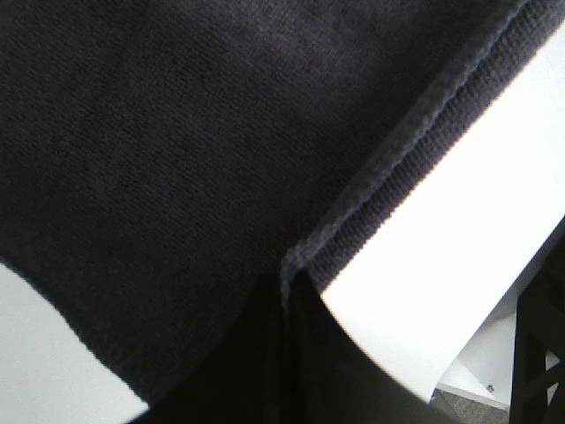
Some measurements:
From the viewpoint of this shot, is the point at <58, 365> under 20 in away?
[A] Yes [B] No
[A]
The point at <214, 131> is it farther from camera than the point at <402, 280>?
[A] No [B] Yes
[A]
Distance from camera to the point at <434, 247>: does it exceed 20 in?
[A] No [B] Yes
[A]
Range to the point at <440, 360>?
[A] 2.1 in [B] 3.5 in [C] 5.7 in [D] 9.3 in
[D]
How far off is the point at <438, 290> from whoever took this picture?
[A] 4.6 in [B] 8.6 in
[B]
